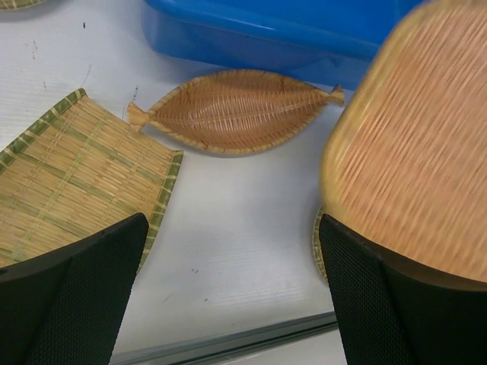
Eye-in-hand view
### What's the grasp width for the leaf-shaped tray at (236, 110)?
The estimated width of the leaf-shaped tray at (236, 110) is 107 mm.

